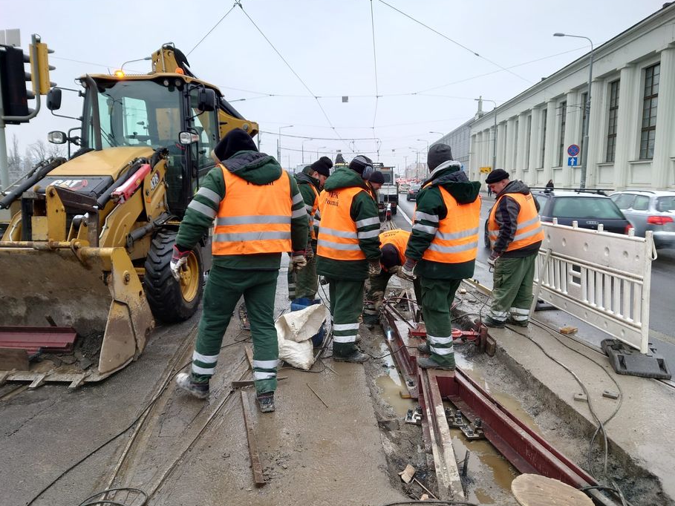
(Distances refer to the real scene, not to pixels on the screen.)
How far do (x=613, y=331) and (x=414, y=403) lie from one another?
2.00m

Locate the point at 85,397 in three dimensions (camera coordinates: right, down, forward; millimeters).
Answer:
(-2002, 1146, 3834)

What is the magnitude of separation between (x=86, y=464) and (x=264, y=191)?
6.85 ft

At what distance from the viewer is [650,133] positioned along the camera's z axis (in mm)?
24014

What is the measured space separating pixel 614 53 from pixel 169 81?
2842 centimetres

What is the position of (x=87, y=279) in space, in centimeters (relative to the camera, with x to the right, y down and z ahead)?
(-220, 23, 427)

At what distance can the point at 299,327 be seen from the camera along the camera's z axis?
4.46m

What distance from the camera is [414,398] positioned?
4136 mm

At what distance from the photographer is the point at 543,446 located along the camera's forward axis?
2993 millimetres

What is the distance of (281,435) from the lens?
315 centimetres

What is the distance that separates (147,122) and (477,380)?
16.3ft

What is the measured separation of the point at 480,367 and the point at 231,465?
2.94 m

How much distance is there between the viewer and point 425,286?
4205 millimetres

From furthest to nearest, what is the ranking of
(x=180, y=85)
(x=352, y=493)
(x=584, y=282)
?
(x=180, y=85), (x=584, y=282), (x=352, y=493)

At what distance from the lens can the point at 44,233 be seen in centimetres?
426

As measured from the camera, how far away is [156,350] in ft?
16.1

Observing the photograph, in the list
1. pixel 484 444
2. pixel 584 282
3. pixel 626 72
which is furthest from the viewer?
pixel 626 72

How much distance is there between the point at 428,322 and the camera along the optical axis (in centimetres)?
420

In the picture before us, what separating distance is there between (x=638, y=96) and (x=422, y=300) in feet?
87.4

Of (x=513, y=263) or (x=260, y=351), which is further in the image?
(x=513, y=263)

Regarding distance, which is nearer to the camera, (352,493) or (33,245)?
(352,493)

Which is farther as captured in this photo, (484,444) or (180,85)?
(180,85)

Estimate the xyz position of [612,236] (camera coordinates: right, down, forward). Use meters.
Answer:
(2.56, -0.16, 4.46)
